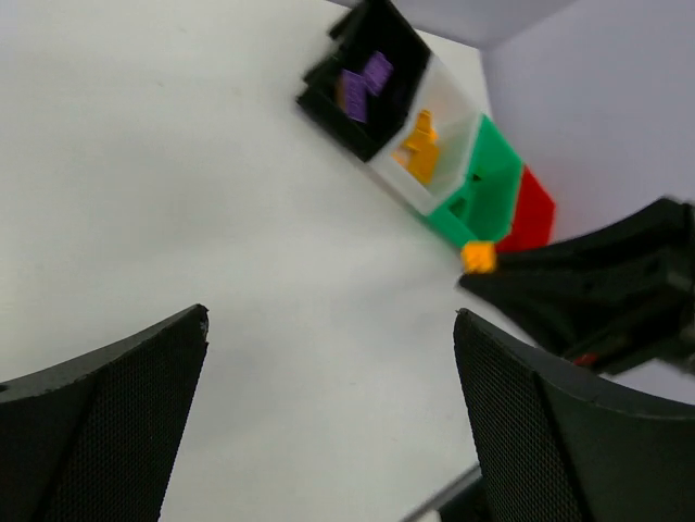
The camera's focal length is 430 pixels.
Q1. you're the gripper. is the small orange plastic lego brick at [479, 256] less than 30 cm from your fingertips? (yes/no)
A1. Yes.

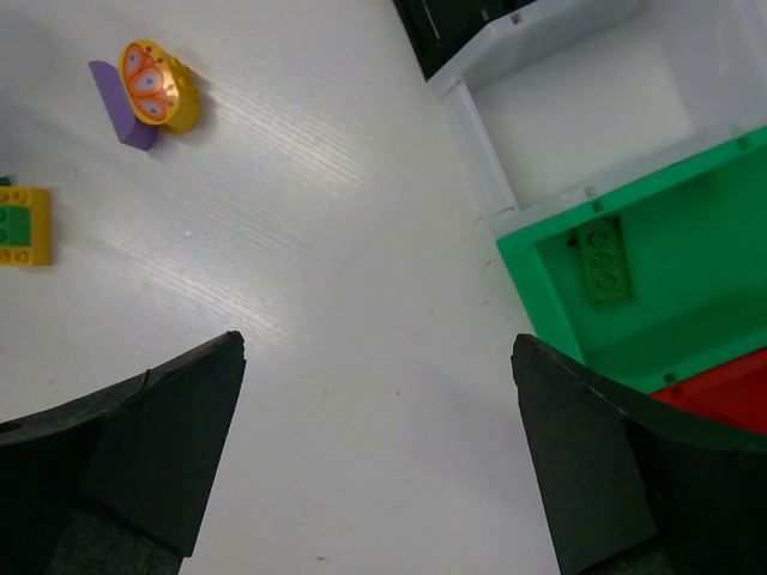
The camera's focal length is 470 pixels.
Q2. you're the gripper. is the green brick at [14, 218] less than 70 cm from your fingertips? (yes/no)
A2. Yes.

